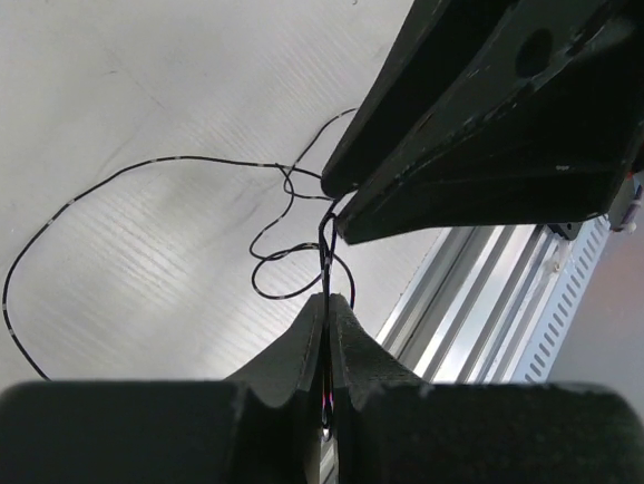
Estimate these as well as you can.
Point (31, 308) is it farther from camera than point (478, 240)? Reply YES or NO. NO
Which one's nearer, point (244, 65) or point (272, 420)? Point (272, 420)
Point (476, 241) and point (54, 67): which of them is farther from the lens? Point (476, 241)
